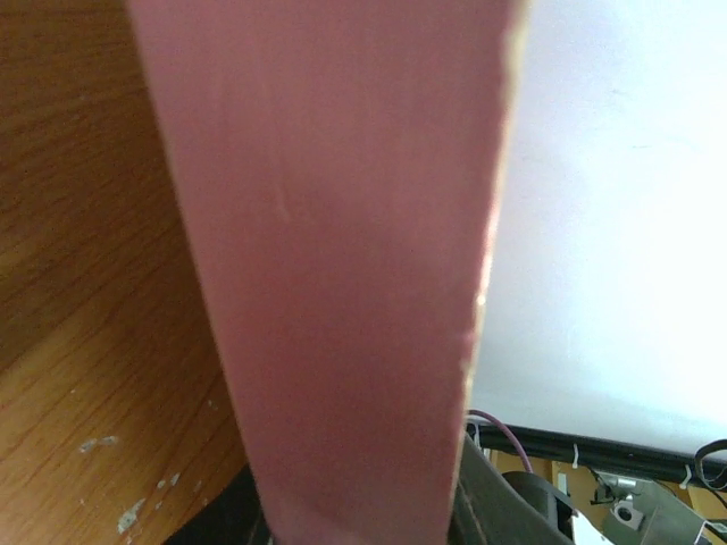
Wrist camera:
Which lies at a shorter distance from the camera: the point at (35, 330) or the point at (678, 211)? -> The point at (35, 330).
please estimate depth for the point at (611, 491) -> That's 28.6 in.
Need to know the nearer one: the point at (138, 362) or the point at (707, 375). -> The point at (138, 362) is closer to the camera.
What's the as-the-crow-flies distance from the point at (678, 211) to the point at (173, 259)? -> About 23.9 in apart.
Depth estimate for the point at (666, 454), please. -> It's about 29.4 in away.
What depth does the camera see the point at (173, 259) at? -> The depth is 4.7 in.
